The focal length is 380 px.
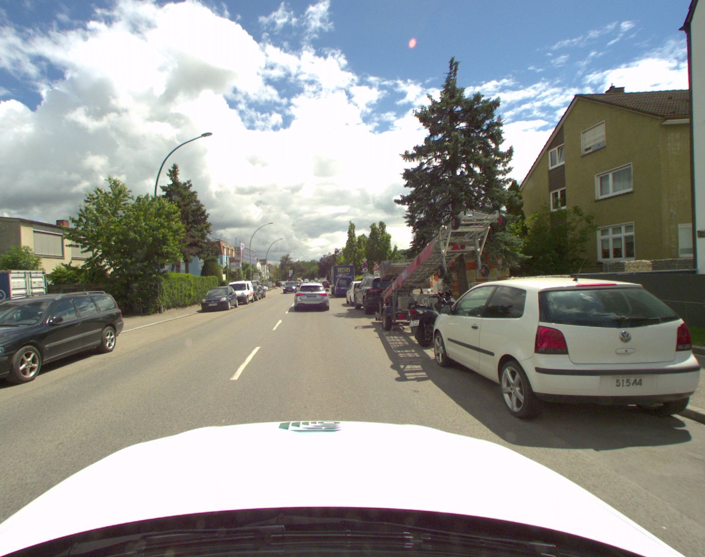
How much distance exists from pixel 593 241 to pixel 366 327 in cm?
1656

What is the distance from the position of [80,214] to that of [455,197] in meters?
18.7

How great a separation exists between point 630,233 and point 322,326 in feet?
55.0

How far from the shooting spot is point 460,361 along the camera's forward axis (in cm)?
591

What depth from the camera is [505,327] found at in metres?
4.59

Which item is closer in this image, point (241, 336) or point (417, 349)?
point (417, 349)

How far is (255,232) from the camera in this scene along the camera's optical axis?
2079 inches

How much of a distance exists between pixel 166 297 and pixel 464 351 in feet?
64.3

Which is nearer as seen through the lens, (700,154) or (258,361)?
(258,361)

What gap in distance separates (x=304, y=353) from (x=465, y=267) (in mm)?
13701

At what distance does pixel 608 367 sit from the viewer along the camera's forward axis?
3920mm

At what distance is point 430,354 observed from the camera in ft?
25.3

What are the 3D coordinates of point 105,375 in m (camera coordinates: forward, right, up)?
(6.13, -4.38, -1.70)

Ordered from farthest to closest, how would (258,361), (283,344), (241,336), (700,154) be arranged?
(700,154)
(241,336)
(283,344)
(258,361)

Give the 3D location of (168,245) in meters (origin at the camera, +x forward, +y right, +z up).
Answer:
(19.71, -10.31, 1.77)

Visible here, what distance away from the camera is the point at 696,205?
12.1 m

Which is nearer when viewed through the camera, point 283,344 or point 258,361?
point 258,361

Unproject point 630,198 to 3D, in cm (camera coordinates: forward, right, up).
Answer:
(2006, 1312, 379)

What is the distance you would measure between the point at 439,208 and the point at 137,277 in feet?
55.5

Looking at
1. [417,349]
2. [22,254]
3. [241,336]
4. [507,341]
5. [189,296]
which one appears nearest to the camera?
[507,341]

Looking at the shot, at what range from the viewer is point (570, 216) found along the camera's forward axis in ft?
66.4

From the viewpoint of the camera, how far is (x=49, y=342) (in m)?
6.22

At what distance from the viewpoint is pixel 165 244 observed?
1998cm
